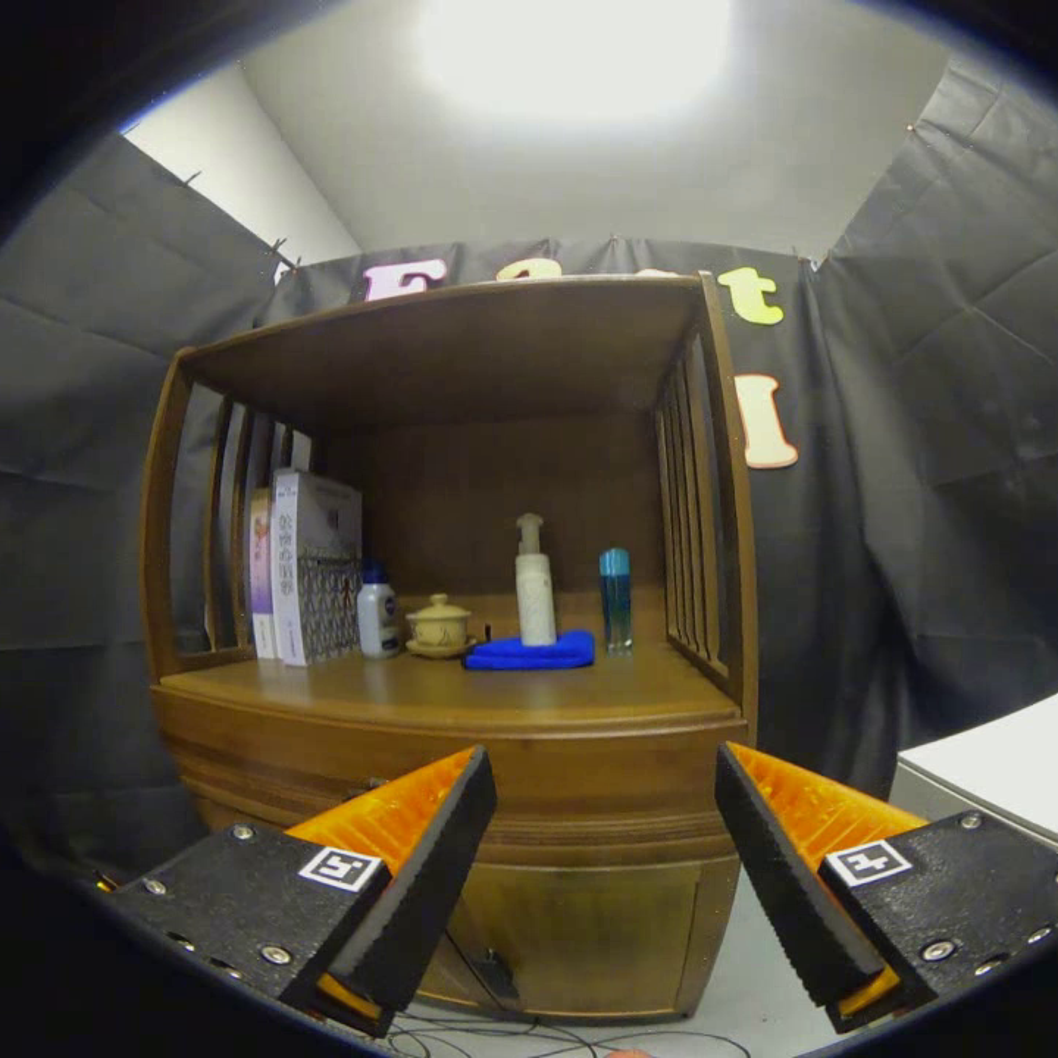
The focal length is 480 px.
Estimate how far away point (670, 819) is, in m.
0.298
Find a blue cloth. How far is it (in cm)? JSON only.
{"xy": [491, 656], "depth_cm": 50.8}
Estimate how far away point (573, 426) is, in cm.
70.1
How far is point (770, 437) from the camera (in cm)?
116.8
